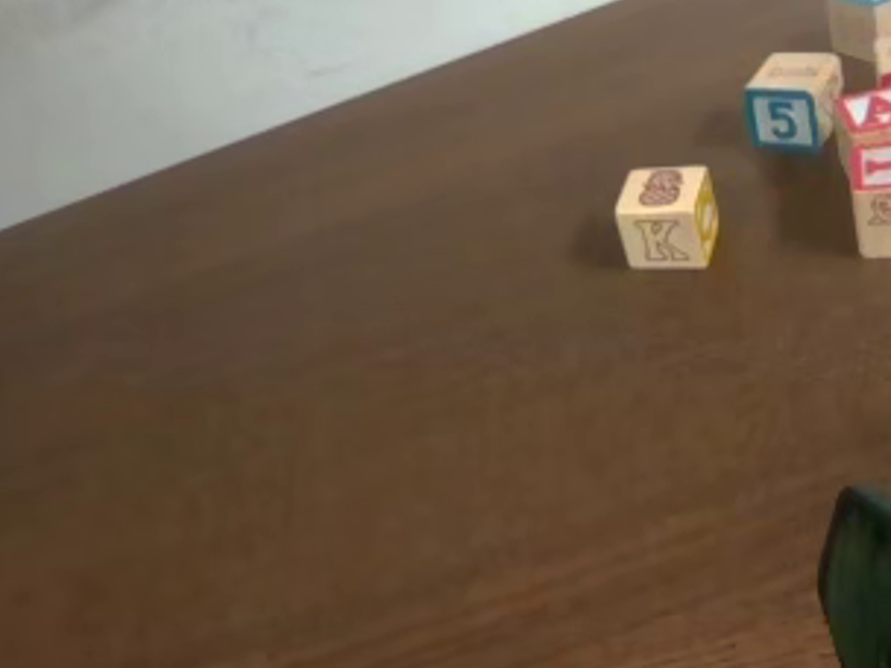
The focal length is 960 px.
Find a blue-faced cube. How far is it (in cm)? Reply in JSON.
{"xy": [792, 89], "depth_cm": 39.4}
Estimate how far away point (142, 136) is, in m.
0.639
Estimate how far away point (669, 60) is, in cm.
51.7
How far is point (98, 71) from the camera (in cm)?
61.3
